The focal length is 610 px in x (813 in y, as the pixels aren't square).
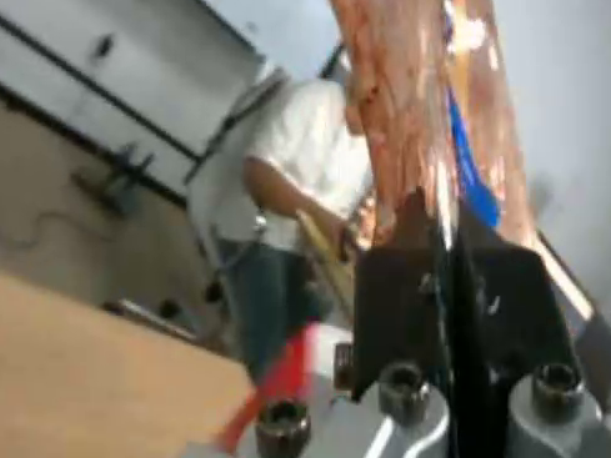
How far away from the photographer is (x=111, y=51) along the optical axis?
9.831 ft

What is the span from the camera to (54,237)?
2502mm

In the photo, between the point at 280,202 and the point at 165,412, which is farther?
the point at 280,202

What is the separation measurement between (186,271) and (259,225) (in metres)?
1.202

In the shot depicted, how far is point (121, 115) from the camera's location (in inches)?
124.58

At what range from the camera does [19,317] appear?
67.6cm

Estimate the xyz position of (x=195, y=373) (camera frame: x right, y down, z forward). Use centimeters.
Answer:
(-14.8, 14.9, 85.7)

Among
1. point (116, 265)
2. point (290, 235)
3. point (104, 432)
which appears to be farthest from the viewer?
point (116, 265)

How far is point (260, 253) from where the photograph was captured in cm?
194.8

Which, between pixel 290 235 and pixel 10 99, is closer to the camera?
pixel 290 235

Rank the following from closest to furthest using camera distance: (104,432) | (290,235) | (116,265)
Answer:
(104,432) < (290,235) < (116,265)

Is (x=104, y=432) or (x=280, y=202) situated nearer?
(x=104, y=432)

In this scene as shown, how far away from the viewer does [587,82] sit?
4.503m

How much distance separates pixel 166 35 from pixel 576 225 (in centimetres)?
397.8

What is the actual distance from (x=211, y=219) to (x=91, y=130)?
126.6 cm

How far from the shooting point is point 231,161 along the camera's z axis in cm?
219.4

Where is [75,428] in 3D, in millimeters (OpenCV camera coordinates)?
(-224, 148, 626)

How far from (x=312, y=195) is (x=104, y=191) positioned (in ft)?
3.964

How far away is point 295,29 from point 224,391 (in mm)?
2522

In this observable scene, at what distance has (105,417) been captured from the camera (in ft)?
2.197

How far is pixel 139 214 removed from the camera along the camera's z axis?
315.9 centimetres

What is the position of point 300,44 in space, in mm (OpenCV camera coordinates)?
(-16, -744, 3277)

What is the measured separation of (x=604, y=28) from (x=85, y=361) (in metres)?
4.547
